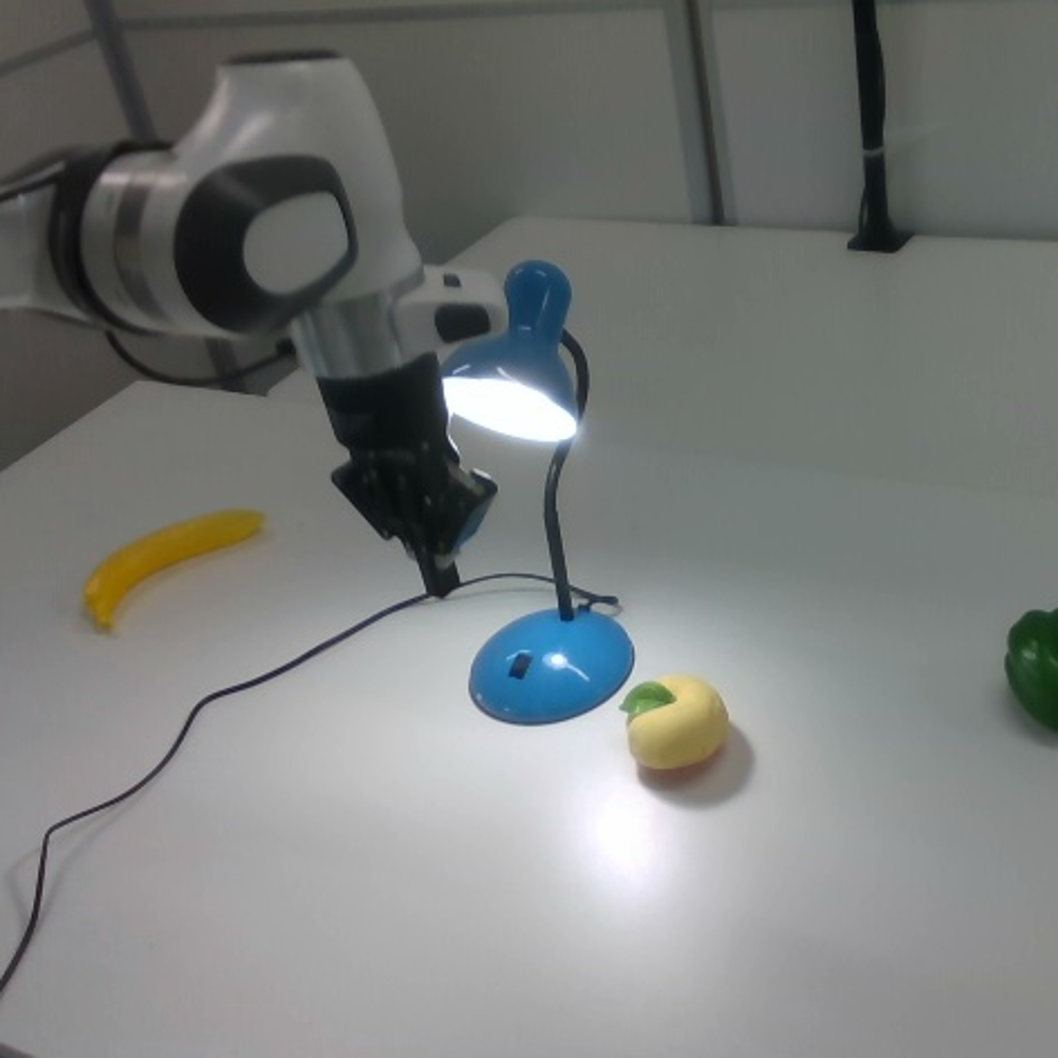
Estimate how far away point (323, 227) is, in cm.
73.0
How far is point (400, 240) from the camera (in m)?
0.804
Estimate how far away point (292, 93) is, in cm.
73.0
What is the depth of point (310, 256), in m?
0.725
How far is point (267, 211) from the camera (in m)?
0.697
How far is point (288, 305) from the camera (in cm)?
72.4
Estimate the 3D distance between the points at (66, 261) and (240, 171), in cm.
11.3
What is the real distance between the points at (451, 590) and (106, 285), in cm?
30.6
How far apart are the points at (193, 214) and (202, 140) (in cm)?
5.6
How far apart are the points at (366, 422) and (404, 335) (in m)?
0.063
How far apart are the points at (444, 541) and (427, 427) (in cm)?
8.3
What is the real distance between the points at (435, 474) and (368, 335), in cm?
10.4
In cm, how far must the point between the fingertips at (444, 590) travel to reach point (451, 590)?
1.4
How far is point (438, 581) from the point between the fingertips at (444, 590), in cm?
1.9
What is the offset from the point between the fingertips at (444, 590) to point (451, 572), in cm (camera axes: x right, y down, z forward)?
0.8, -1.3, -1.8
